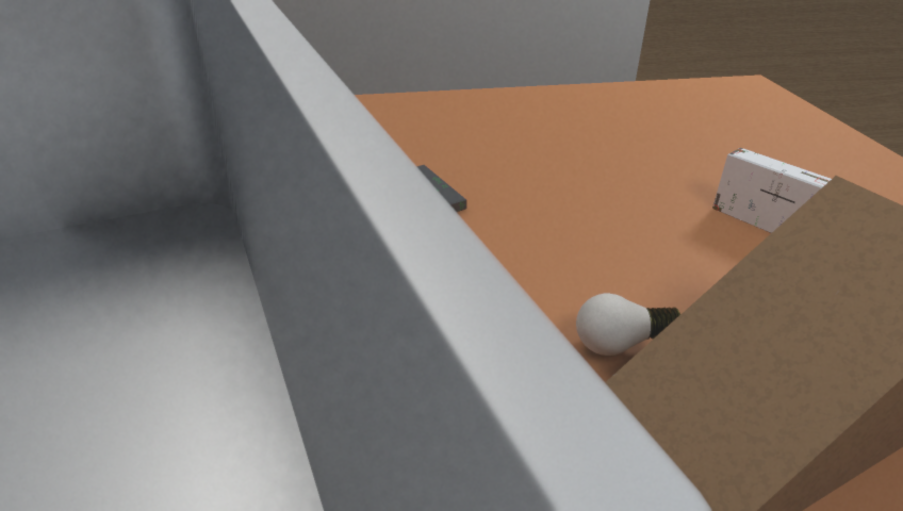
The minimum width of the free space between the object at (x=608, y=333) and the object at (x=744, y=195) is 4.8 inches.
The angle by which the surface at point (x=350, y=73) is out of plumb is 0°.
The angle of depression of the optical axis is 35°.
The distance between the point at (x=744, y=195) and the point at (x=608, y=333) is 6.3 inches.
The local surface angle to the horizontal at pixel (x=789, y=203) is 90°.
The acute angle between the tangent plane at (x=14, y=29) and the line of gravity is 0°.
